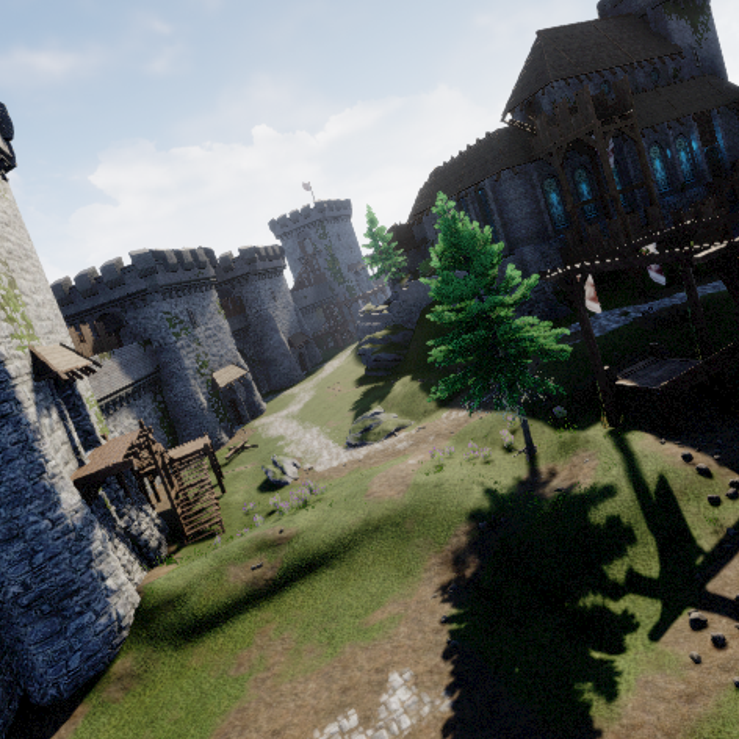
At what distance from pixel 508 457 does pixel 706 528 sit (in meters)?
8.84

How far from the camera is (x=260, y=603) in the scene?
733 inches

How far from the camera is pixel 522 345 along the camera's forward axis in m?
18.0

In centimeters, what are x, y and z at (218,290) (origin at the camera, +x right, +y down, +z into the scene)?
(-1843, -1000, 6140)

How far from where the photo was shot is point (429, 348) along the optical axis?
40818mm

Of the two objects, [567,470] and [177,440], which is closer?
[567,470]

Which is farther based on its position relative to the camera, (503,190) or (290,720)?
(503,190)

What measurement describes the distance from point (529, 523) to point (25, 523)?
1596cm

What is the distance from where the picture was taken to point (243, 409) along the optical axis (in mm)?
48899

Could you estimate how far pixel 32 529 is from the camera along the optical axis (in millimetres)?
16762

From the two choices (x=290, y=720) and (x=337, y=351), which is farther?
(x=337, y=351)

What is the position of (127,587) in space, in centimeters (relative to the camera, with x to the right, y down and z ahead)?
(-850, 757, 1889)

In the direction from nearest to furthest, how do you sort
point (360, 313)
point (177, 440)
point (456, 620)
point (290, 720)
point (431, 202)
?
point (290, 720), point (456, 620), point (177, 440), point (431, 202), point (360, 313)

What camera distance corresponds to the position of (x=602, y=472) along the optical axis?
17292 millimetres

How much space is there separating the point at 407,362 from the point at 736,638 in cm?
3500

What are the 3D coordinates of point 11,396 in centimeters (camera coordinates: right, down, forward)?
(-1160, 78, 1686)

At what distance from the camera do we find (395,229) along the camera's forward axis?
2314 inches

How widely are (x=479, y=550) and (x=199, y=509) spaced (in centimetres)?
1605

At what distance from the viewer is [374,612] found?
16375mm

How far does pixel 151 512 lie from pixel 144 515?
1.45 meters

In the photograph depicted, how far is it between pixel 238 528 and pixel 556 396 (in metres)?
16.9

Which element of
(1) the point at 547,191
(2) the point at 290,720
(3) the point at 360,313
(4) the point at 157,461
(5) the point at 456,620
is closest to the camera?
(2) the point at 290,720

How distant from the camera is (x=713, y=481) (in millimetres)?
14764
